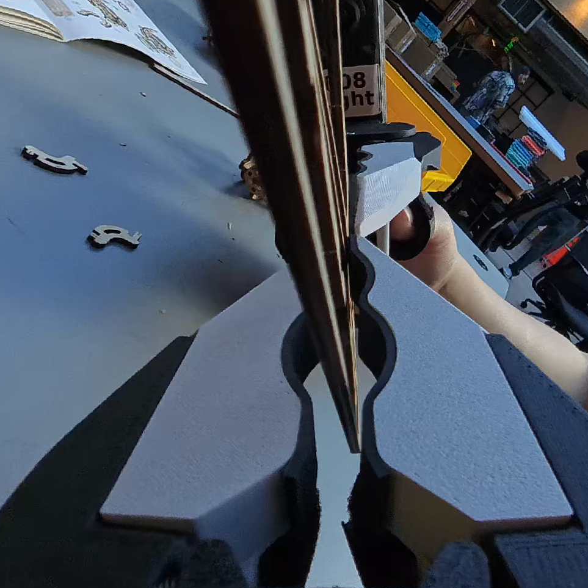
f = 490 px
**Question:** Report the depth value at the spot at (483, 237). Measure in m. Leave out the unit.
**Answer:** 2.074

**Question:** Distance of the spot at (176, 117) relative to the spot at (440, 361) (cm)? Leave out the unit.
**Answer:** 33.9

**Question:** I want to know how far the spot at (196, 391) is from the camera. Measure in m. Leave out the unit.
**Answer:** 0.086

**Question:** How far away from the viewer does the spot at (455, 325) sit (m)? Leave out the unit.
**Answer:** 0.096

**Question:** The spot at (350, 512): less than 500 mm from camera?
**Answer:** Yes

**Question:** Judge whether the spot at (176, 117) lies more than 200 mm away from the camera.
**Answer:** Yes

